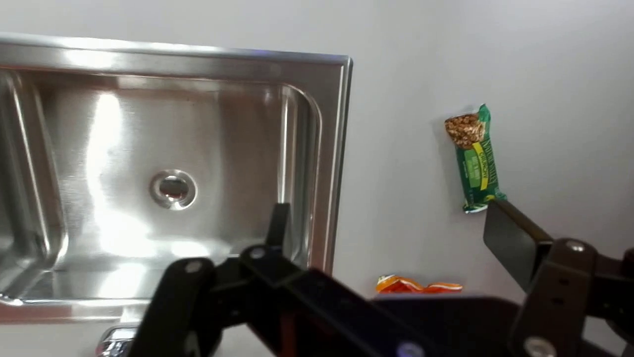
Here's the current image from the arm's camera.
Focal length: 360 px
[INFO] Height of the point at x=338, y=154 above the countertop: 0.000 metres.
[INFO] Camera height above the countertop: 0.428 metres.
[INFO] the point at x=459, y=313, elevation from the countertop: 0.360 metres.
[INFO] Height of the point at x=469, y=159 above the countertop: 0.025 metres.
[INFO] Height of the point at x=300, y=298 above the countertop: 0.356 metres.
